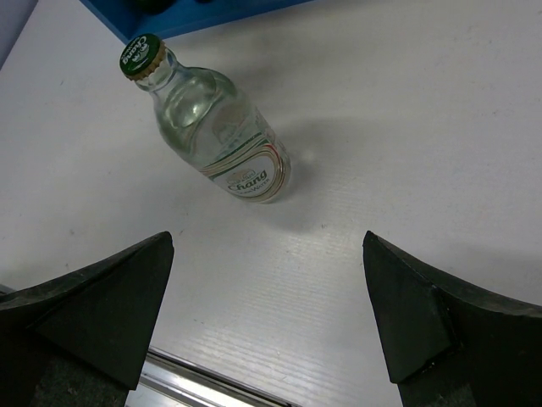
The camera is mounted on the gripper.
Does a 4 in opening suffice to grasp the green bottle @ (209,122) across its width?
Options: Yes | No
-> Yes
